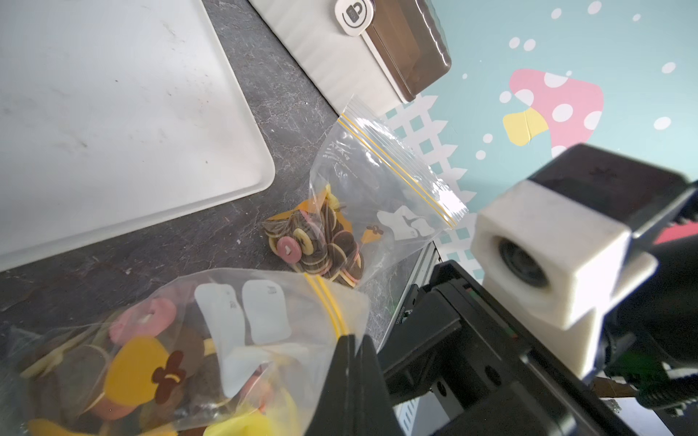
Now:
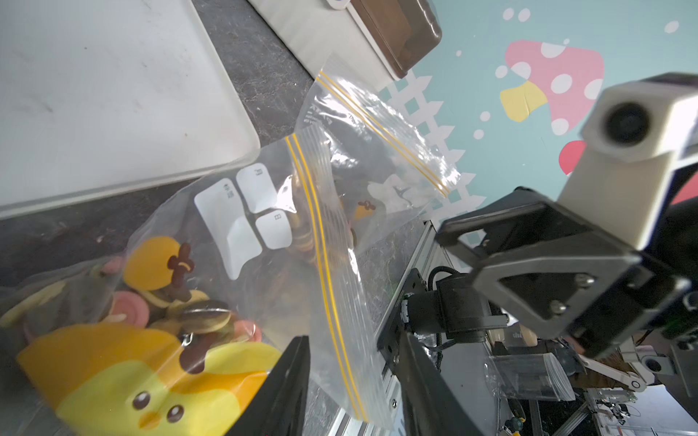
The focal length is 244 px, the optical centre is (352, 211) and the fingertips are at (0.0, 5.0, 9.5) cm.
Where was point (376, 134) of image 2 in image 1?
[391, 170]
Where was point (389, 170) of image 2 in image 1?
[400, 202]
